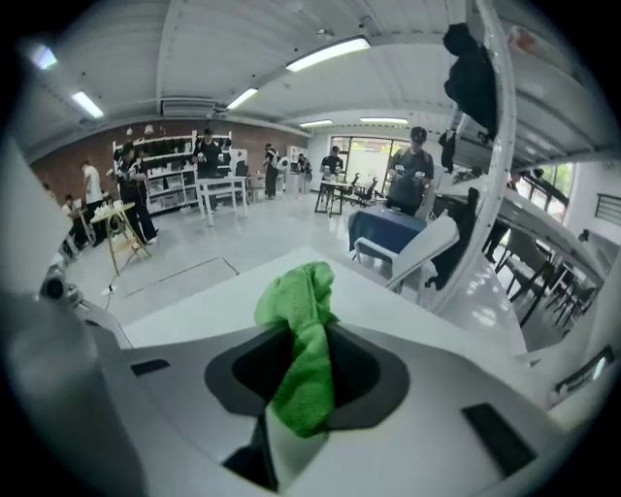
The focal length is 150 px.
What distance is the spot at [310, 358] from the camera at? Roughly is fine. 9 cm
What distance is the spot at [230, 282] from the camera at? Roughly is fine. 24 cm
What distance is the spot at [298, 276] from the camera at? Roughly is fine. 11 cm
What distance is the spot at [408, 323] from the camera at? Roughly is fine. 20 cm
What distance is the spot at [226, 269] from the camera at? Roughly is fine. 141 cm
